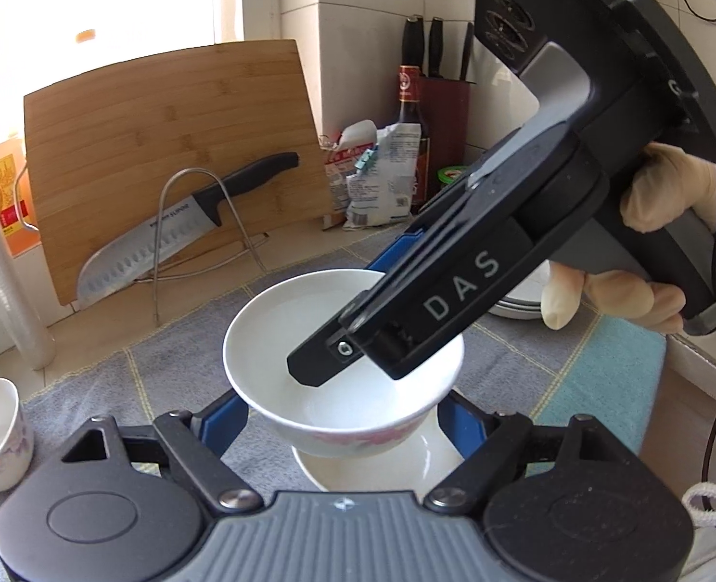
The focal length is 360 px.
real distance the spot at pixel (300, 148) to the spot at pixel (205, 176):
12 centimetres
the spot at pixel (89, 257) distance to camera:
30 centimetres
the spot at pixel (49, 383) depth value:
26 centimetres
